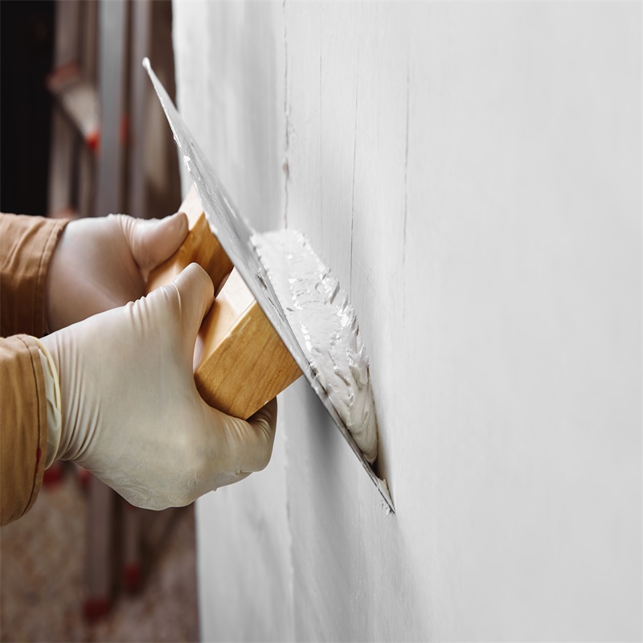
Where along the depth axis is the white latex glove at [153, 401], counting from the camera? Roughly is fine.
536 mm
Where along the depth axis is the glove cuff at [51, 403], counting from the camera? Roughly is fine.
538 mm
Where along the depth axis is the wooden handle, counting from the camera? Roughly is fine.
531 mm
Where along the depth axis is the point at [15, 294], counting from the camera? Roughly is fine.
694 mm
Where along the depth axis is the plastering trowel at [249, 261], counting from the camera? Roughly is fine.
514 mm
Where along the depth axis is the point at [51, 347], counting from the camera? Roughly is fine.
535 mm
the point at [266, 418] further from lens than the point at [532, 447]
Yep
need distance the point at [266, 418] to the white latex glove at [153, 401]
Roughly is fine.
82 mm
